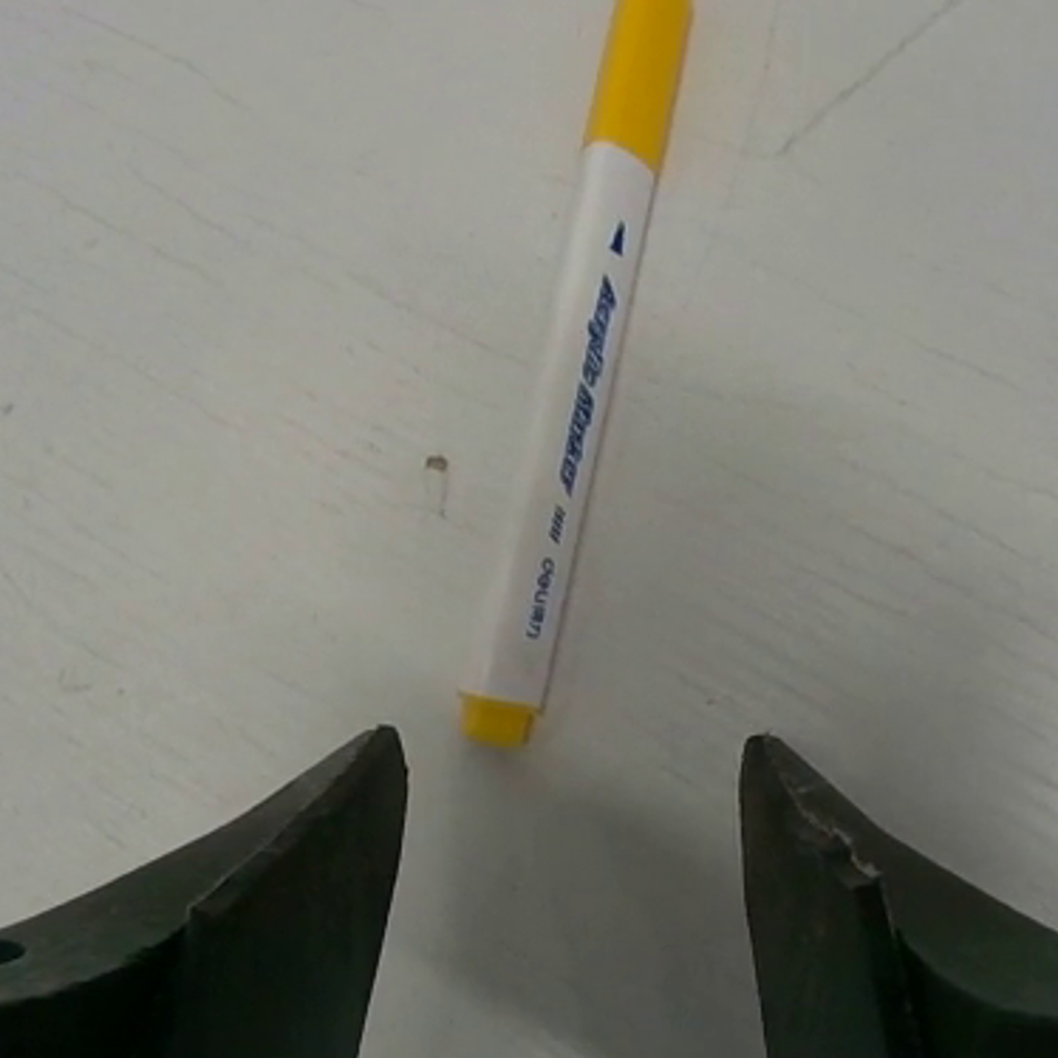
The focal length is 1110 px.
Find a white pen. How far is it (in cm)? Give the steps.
Position in the image: (649, 35)
Edges: (543, 347), (615, 363)
Size in the image = sqrt((615 - 543)**2 + (363 - 347)**2) = 74 px
True size ~ 1.1 cm
Distance = focal length * true size / size in the image = 1110 * 1.1 / 74 = 16.5 cm
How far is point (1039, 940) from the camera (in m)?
0.08
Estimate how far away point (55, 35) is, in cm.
21.0
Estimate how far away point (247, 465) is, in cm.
19.0
